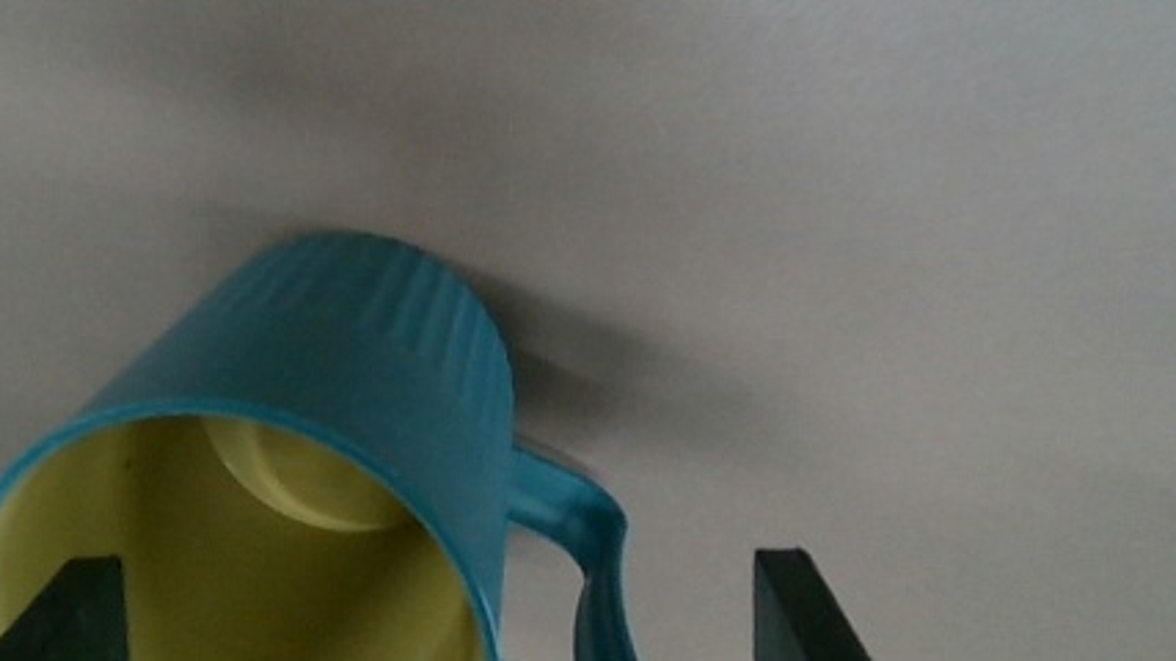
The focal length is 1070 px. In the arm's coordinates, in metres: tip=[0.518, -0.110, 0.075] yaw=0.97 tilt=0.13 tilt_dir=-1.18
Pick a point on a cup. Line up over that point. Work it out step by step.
Cup: pixel (345, 431)
Spot straight below the gripper: (480, 388)
Gap right in the image ≈ -0.012 m
Gap up in the image ≈ 0.028 m (measured parallel to the ground, though from here the point appears below the landing spot)
Image right, in the arm's axes = (cos(yaw), sin(yaw)) = (cos(0.97), sin(0.97)) = (0.565, 0.825)
Image up, in the arm's axes = (-sin(yaw), cos(yaw)) = (-0.825, 0.565)
Move = gap right × image right + gap up × image up = -0.012 × (0.565, 0.825) + 0.028 × (-0.825, 0.565) = (-0.030, 0.006) m
Target = tip + move = (0.518, -0.110) + (-0.030, 0.006) = (0.488, -0.104) m
Distance to move = √((-0.030)² + 0.006²) = 0.031 m
Lined up before moving (within 0.02 m)? 0.031 ≥ 0.02, so no
